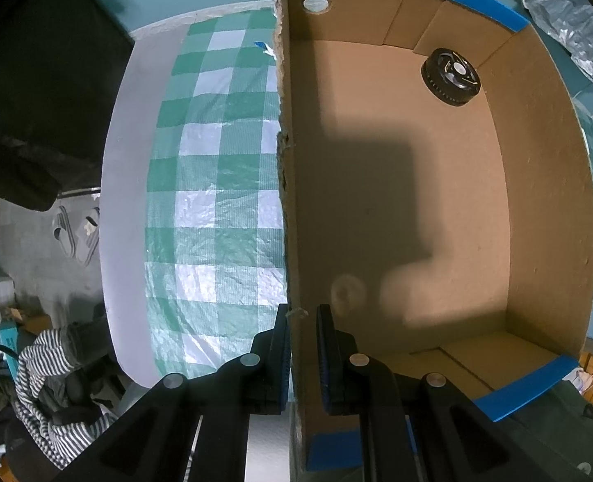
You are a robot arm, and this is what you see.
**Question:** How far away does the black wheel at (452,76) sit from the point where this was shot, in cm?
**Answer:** ~15.8 centimeters

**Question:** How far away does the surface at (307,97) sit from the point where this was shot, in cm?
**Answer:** ~18.7 centimeters

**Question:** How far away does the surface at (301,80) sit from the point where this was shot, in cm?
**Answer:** ~18.6 centimeters

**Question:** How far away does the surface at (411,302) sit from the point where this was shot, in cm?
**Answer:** ~18.9 centimeters

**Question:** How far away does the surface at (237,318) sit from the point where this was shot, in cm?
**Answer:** ~19.0 centimeters

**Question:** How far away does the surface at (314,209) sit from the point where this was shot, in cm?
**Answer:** ~18.8 centimeters

